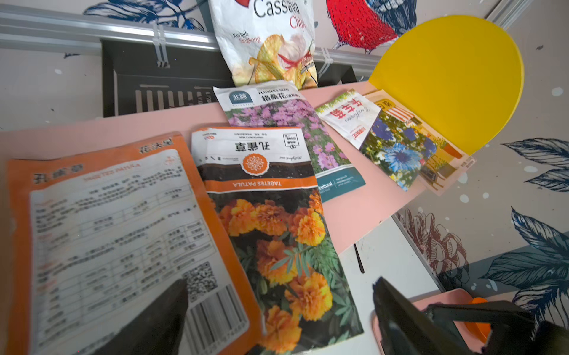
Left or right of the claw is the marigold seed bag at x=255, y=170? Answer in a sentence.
Aligning the TCP with the marigold seed bag at x=255, y=170 requires a shift to the left.
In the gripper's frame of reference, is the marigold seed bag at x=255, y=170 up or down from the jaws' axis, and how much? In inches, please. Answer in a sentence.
In tool coordinates, the vertical delta from the gripper's pointing axis to the marigold seed bag at x=255, y=170 is 0.4 inches up.
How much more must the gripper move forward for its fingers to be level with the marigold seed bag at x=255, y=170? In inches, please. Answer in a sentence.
The approach depth from the fingertips to the marigold seed bag at x=255, y=170 is about 3.7 inches.
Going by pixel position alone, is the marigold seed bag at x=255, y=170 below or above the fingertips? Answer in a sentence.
The marigold seed bag at x=255, y=170 appears above the fingertips in the picture.
